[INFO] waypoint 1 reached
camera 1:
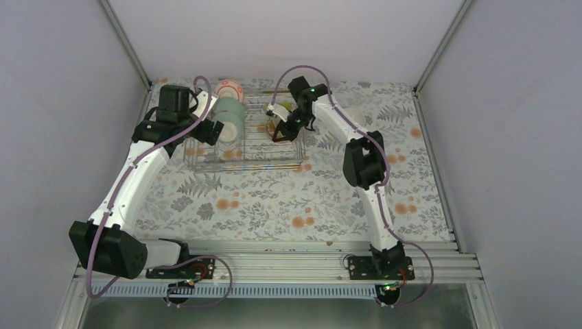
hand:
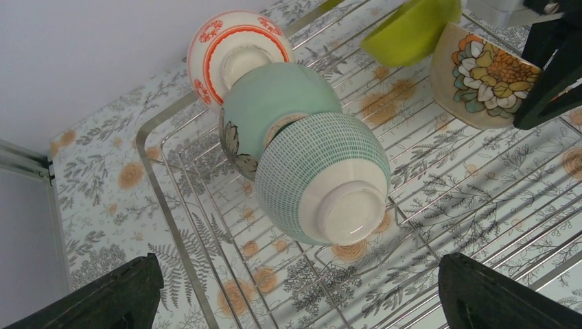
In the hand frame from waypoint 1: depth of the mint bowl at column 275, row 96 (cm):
24
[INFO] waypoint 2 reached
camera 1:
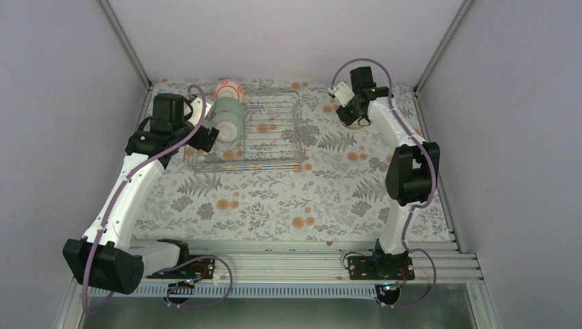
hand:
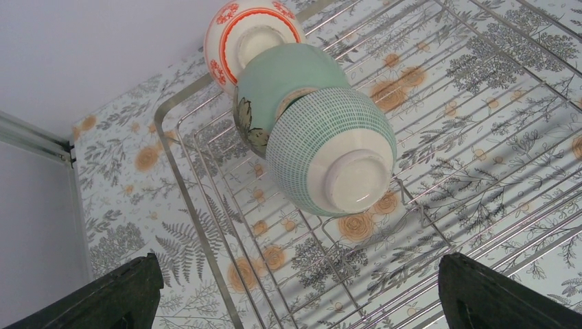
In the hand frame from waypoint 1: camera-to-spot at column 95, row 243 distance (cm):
41
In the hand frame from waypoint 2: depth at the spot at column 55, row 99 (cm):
47
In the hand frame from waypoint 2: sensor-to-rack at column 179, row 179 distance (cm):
43
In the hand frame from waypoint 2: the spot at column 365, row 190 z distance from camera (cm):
22
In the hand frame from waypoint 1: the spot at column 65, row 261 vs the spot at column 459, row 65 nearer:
spot at column 459, row 65
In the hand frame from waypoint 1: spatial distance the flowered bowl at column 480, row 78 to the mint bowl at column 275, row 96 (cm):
16
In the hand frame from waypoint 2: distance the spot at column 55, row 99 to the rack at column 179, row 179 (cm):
26
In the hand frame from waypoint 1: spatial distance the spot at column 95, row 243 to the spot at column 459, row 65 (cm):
49
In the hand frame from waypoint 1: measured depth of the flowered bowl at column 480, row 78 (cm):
23
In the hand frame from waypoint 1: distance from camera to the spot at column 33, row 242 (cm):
44
